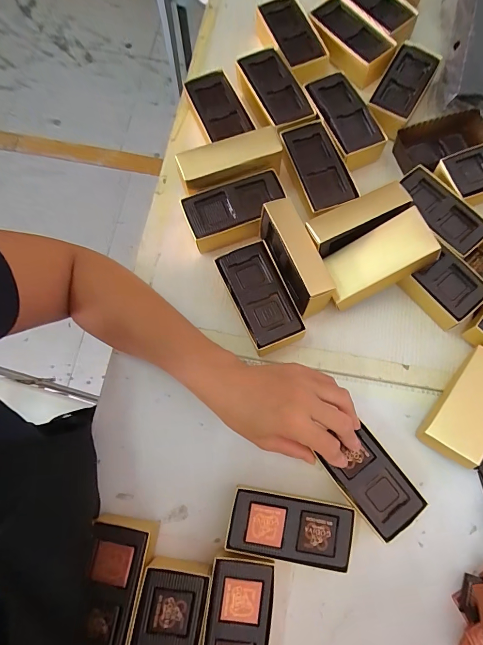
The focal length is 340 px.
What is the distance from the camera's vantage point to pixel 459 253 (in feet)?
1.20

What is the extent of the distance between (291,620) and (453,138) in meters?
0.58

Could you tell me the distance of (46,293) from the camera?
1.189ft

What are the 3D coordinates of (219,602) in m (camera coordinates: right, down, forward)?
(-0.019, 0.246, 0.268)

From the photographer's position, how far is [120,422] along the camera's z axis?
1.185 feet

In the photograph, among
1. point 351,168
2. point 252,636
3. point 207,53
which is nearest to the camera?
point 252,636

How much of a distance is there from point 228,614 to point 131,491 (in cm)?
14.8

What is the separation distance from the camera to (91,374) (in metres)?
1.20

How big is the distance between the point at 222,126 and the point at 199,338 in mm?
286

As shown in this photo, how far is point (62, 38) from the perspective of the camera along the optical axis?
201.1cm

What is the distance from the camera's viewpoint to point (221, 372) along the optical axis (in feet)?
0.98

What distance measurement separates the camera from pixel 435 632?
0.27 meters

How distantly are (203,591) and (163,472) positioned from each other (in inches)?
4.55

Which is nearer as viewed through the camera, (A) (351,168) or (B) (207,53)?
(A) (351,168)

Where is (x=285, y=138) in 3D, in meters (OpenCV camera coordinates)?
(0.055, -0.212, 0.433)

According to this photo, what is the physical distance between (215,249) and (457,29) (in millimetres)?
386

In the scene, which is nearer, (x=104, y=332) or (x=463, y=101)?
(x=104, y=332)

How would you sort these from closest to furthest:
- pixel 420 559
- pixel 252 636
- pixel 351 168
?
pixel 252 636
pixel 420 559
pixel 351 168

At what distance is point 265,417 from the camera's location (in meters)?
0.27

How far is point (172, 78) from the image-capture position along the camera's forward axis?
167.1 centimetres

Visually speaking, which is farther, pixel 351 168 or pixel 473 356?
pixel 351 168

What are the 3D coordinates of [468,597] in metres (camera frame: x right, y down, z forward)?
(0.215, 0.261, 0.269)

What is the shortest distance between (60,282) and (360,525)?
38.7 centimetres
